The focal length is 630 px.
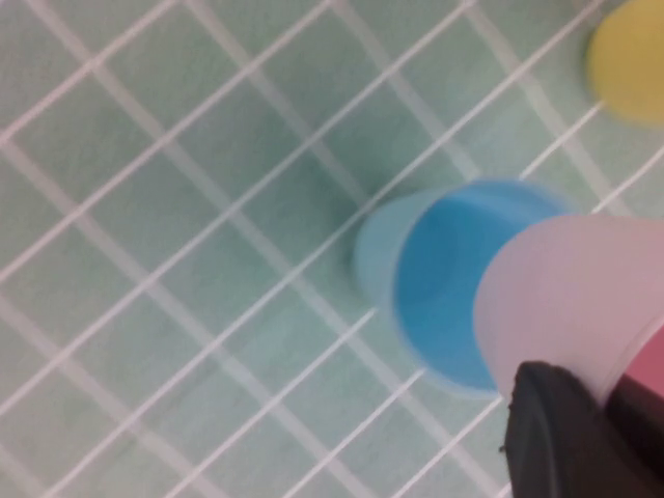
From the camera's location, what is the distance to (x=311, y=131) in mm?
248

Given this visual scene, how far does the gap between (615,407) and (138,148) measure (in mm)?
192

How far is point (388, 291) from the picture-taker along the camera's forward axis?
198mm

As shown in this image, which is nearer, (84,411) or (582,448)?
(582,448)

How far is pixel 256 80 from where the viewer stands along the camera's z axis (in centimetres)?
24.2

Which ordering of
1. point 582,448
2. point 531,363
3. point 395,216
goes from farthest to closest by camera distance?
point 395,216 → point 531,363 → point 582,448

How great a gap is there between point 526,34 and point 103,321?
205 mm

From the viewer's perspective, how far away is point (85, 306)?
24.3cm

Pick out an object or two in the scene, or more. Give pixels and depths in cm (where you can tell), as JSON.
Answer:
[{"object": "blue cup", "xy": [442, 280], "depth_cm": 26.1}, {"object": "pink cup", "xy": [576, 301]}]

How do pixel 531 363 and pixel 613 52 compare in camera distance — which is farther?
pixel 613 52

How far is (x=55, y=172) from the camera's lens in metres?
0.234

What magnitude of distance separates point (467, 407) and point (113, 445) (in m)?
0.149

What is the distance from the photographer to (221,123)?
0.793ft

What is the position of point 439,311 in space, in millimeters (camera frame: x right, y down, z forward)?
(46, 22, 254)

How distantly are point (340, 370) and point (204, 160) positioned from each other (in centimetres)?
10.3

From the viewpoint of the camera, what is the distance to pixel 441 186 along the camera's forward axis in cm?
26.1

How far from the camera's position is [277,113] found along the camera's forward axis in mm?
245

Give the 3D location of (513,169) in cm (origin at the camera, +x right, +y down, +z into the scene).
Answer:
(7.9, -3.7, 26.6)
